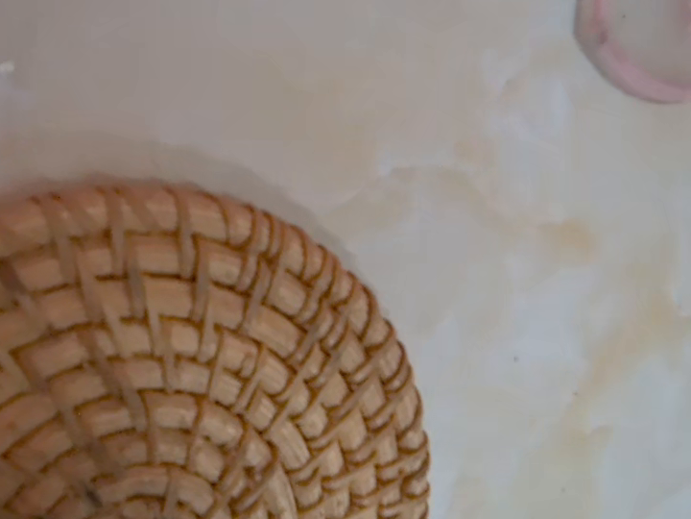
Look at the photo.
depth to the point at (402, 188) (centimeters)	11
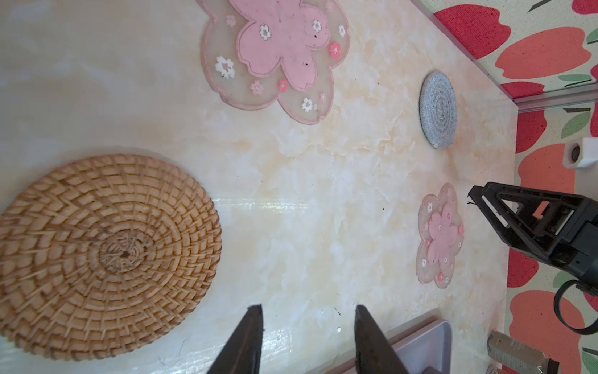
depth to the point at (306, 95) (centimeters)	22
